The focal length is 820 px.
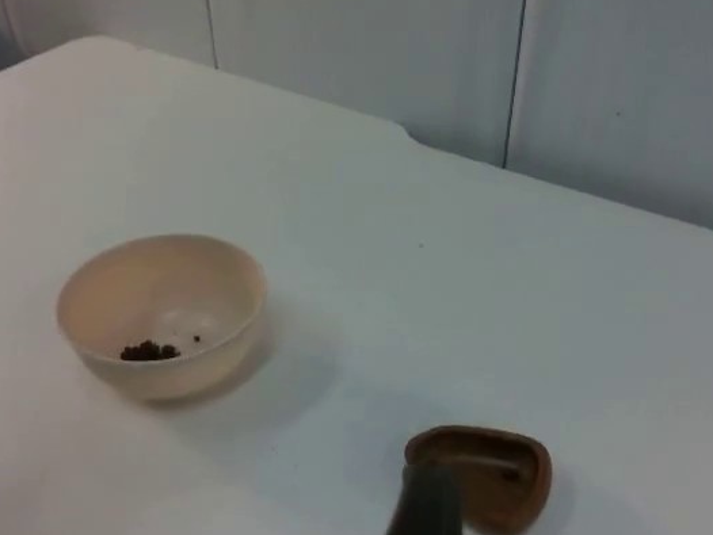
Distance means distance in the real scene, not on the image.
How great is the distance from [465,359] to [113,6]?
2.409 ft

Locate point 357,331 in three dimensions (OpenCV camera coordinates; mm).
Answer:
(0, 51, 661)

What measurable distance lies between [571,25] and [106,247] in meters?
0.470

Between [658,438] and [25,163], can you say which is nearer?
[658,438]

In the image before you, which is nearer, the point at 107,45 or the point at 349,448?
the point at 349,448

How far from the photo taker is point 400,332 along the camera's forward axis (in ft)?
2.162

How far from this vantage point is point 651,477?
53.9 cm

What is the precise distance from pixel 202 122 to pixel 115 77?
0.168 m

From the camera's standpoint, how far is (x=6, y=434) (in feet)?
1.895

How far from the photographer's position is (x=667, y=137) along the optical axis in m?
0.774

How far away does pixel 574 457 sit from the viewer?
554 mm

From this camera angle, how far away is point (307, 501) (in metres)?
0.528

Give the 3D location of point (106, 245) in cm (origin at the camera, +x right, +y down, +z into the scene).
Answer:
(-22.5, -1.9, 75.6)

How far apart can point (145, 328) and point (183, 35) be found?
0.528 meters

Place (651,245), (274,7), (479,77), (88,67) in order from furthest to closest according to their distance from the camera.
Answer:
1. (88,67)
2. (274,7)
3. (479,77)
4. (651,245)

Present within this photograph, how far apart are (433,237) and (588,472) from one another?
0.289 m

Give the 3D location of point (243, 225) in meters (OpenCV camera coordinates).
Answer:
(-0.106, -0.040, 0.783)

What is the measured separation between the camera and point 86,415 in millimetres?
591

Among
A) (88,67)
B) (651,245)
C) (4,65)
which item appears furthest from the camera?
(4,65)

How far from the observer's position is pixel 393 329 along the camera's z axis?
2.167ft

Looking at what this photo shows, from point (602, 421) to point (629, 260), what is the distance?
0.207 metres

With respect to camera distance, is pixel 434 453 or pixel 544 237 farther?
pixel 544 237

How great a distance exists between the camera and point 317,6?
91.4 centimetres
